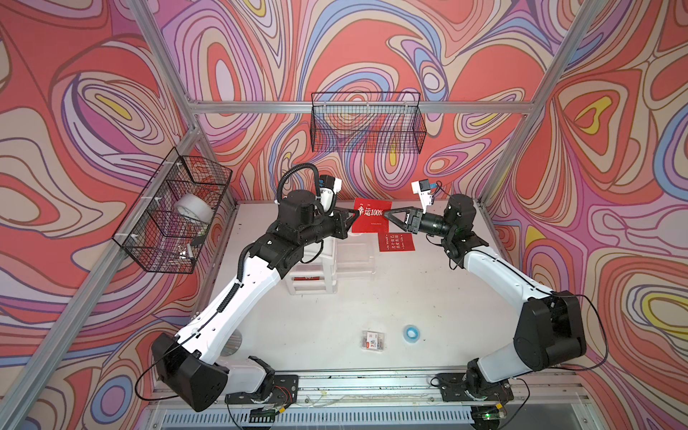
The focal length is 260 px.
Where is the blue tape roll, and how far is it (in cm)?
(412, 333), 84.8 cm
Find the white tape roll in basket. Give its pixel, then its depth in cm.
(187, 204), 76.7 cm
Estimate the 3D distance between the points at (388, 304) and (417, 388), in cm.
25.7
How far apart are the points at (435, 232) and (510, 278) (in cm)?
21.9
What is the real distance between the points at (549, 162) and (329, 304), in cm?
87.4
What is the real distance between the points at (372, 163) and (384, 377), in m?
0.802
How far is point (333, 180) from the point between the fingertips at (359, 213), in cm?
12.5
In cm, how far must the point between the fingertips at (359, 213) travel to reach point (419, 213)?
15.4
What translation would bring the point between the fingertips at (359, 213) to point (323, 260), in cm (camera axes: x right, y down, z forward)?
-10.1, 13.3, 8.2
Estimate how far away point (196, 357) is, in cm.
38.9
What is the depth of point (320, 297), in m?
0.928
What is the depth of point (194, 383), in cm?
37.6
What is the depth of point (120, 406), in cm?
64.3
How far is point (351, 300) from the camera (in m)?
0.926
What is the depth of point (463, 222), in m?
0.631
